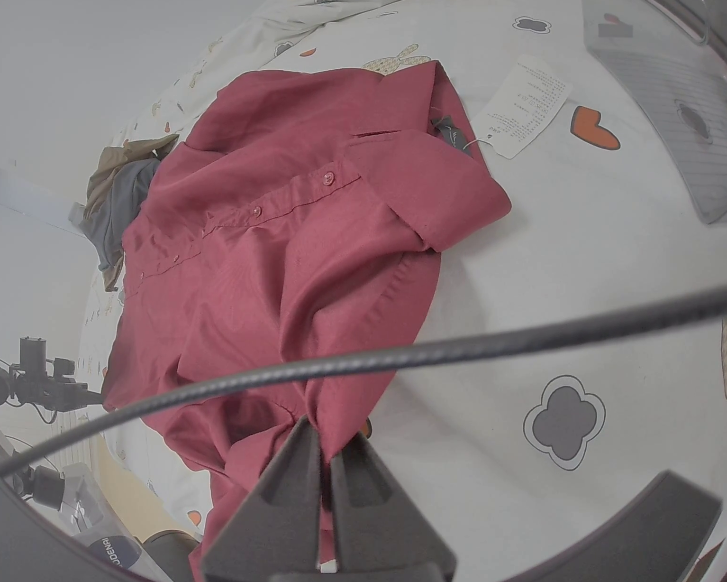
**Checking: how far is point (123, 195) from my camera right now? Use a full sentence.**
The estimated depth of point (123, 195) from the camera is 16 in.

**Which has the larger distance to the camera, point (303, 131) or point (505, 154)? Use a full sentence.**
Comparing how far point (303, 131) and point (505, 154) are from the camera, the farther is point (303, 131).

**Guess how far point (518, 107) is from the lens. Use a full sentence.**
Seen from the camera, point (518, 107) lies at a depth of 6 in.

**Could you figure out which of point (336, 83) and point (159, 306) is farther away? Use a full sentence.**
Of point (336, 83) and point (159, 306), the one with the larger depth is point (159, 306).

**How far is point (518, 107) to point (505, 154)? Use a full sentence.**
The segment joining point (518, 107) and point (505, 154) has a length of 2 in.

